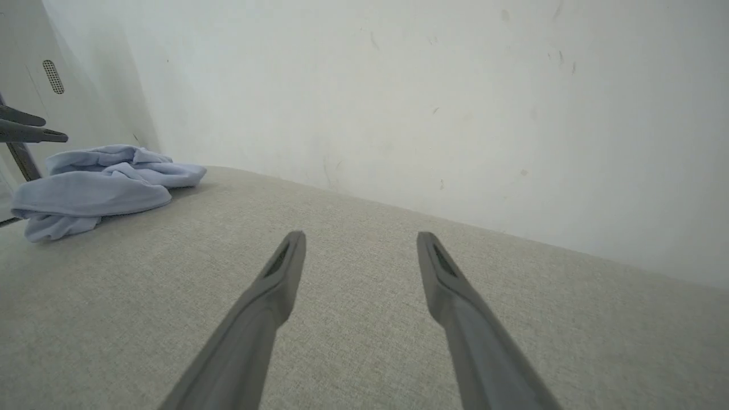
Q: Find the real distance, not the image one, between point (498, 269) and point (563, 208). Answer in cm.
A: 26 centimeters
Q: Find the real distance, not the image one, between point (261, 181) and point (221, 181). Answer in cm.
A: 6 centimeters
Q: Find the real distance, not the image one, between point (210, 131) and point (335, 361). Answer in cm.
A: 84 centimeters
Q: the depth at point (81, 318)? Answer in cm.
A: 20 centimeters
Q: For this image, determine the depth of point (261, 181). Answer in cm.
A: 49 centimeters
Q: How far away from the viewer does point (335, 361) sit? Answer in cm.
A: 17 centimeters
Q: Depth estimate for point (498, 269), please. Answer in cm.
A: 26 centimeters
